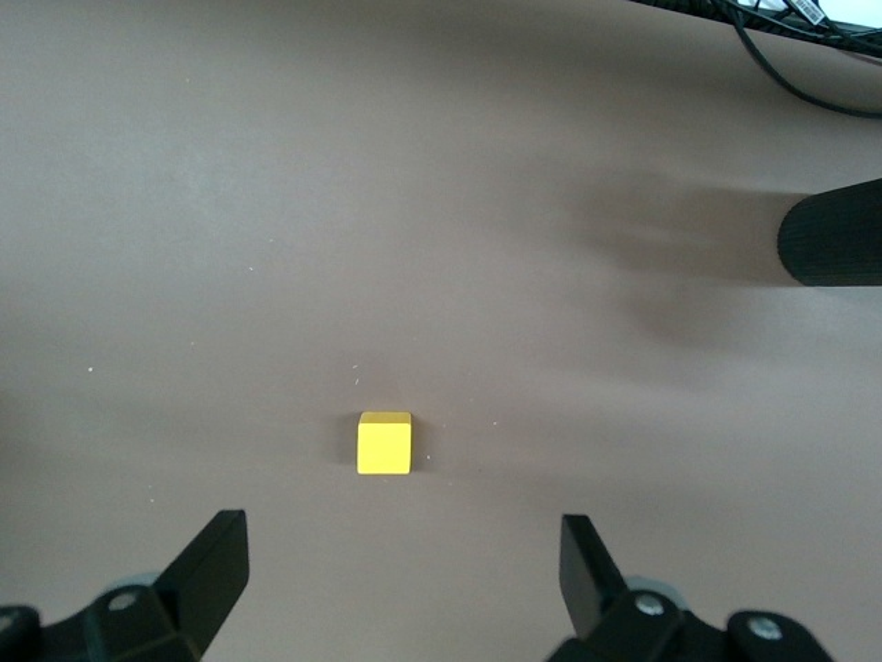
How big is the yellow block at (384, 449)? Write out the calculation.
True size ≈ 5.8 cm
Opposite edges: (384, 413), (384, 473)
Apparent size = 473 - 413 = 60 px
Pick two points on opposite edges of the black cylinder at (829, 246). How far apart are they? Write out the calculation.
True size ≈ 8.6 cm
Opposite edges: (829, 192), (829, 284)
Apparent size = 284 - 192 = 92 px
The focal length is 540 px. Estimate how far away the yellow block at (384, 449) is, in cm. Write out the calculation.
Distance from the camera = focal length × true size / apparent size = 540 × 5.8 / 60 = 52.2 cm
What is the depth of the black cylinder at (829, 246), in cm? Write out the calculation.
Distance from the camera = focal length × true size / apparent size = 540 × 8.6 / 92 = 50.5 cm
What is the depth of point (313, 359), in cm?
54.1
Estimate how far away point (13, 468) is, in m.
0.538
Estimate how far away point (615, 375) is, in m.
0.554
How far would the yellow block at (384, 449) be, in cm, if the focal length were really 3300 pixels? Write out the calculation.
Distance from the camera = focal length × true size / apparent size = 3300 × 5.8 / 60 = 319.0 cm
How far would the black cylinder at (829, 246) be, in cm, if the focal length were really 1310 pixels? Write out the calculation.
Distance from the camera = focal length × true size / apparent size = 1310 × 8.6 / 92 = 122.5 cm
